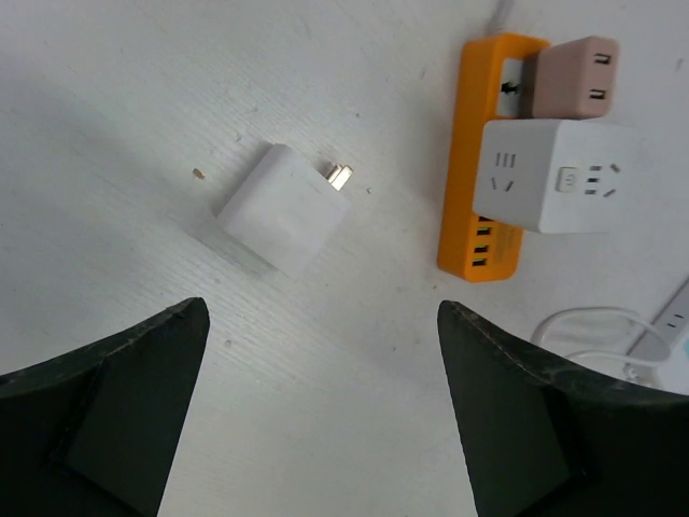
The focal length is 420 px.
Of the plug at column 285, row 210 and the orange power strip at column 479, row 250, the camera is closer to the plug.
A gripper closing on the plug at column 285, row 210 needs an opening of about 0.05 metres.
